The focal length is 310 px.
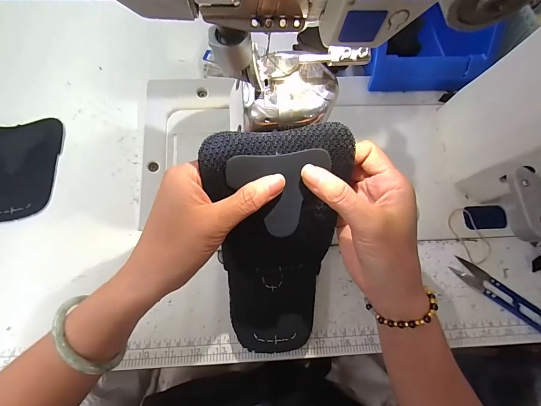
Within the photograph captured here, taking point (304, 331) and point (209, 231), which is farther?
point (304, 331)

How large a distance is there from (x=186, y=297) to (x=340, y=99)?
312mm

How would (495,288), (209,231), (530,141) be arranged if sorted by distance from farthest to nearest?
(495,288) > (530,141) > (209,231)

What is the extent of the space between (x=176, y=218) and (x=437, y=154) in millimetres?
363

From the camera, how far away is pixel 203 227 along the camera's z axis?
0.640 ft

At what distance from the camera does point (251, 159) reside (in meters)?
0.212

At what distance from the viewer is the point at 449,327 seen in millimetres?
337

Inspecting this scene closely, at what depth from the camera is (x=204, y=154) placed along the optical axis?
200mm

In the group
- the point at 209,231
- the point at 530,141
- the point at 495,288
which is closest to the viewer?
the point at 209,231

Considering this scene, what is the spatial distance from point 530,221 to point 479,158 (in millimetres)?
97

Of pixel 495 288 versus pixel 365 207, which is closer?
pixel 365 207

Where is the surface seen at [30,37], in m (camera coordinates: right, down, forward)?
(-0.347, -0.240, 0.442)

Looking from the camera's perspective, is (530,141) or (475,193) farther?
(475,193)

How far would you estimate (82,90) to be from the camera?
425 mm

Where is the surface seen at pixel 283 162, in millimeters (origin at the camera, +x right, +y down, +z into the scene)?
(9, -28, 214)

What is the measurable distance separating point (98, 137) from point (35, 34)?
0.669ft

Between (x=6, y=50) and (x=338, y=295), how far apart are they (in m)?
0.550

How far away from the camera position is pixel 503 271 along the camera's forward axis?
363 millimetres

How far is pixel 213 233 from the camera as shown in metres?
0.198

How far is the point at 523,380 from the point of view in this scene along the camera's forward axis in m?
0.454

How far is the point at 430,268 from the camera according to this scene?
361mm

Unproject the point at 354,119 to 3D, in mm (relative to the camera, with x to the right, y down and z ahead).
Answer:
(109, -109, 405)
